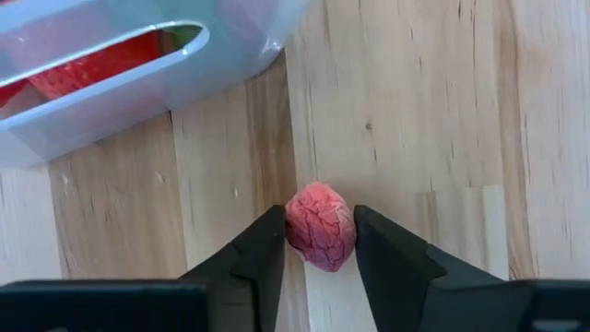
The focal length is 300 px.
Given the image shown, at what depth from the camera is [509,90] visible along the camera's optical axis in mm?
123

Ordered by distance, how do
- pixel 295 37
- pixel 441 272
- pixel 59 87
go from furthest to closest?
pixel 295 37 → pixel 59 87 → pixel 441 272

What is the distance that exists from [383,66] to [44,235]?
13.8 centimetres

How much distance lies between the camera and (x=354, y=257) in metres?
0.11

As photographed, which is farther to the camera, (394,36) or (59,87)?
(394,36)

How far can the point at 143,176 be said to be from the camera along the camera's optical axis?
106mm

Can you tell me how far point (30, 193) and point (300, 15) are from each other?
0.377 ft

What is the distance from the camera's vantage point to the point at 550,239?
0.13 m

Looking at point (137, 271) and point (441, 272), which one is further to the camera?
point (137, 271)

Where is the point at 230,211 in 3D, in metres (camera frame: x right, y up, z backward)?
(-0.024, -0.016, -0.110)

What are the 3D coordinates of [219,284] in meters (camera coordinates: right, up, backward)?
(-0.010, -0.014, -0.037)

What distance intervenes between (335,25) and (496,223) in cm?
10.5

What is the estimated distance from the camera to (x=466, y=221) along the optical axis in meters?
0.12

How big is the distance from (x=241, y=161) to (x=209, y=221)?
2.5cm

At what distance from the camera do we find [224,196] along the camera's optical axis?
110mm

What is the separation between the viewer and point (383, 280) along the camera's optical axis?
0.08 meters

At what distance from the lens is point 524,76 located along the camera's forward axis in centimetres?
12.4

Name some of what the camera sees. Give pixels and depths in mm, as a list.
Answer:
- tub (138, 55): 98 mm
